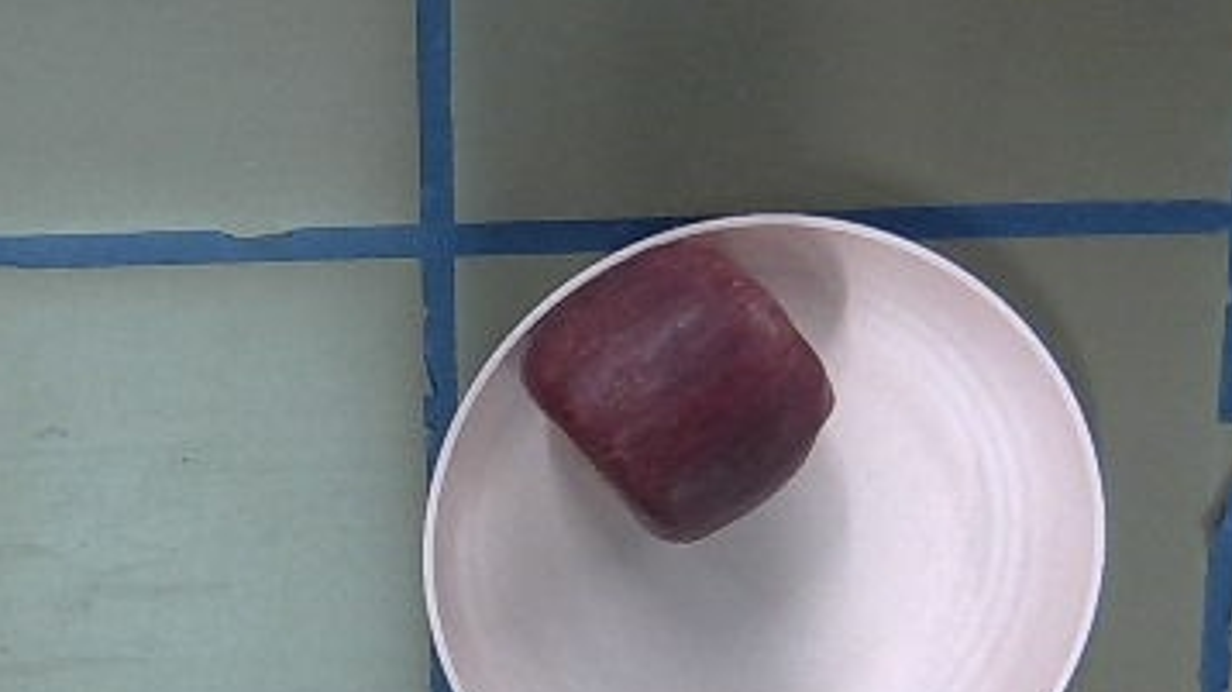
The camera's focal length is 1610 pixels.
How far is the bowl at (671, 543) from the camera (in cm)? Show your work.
Physical size: about 19.7 cm
Opposite edges: (425, 543), (1102, 543)
Apparent size = 1102 - 425 = 677 px
Depth = focal length * physical size / apparent size = 1610 * 19.7 / 677 = 46.8 cm
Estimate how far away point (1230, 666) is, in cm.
50.1
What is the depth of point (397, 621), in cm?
49.8
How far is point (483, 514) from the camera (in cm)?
48.1
